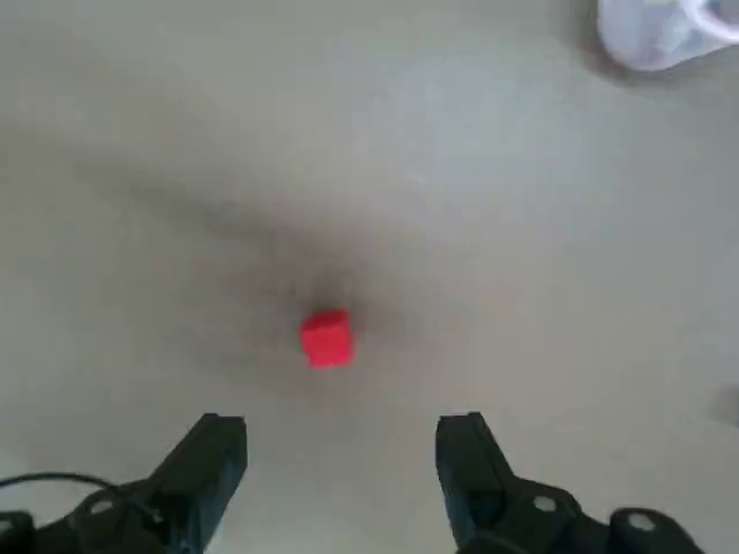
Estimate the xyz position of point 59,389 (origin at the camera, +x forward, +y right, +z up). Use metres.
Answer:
(0.411, -0.291, -0.100)

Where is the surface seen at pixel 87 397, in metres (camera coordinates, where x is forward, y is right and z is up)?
(0.412, -0.266, -0.108)

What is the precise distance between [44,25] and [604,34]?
0.411m

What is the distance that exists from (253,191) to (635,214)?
1.012ft

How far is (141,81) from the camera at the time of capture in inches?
13.34

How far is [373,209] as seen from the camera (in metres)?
0.361

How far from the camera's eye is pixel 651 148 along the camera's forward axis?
13.55 inches

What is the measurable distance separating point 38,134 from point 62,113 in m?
0.027

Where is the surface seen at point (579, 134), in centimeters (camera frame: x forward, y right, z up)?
(34.3, 15.9, 11.4)

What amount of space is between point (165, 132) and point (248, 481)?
0.327 m

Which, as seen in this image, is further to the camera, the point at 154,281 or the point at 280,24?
the point at 154,281

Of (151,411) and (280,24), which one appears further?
(151,411)

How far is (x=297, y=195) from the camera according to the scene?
1.178 ft

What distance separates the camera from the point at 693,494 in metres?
0.426

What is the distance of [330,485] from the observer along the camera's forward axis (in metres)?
0.432

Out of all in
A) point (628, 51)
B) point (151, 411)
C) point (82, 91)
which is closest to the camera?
point (628, 51)

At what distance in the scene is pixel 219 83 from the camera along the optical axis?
33.8cm

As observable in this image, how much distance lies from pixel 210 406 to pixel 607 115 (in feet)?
1.364

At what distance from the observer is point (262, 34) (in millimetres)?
328

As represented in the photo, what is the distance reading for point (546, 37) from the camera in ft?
1.069

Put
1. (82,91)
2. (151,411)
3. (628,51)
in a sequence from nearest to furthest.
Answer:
1. (628,51)
2. (82,91)
3. (151,411)

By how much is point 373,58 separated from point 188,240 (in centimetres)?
20.7

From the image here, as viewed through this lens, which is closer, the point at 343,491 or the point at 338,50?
the point at 338,50
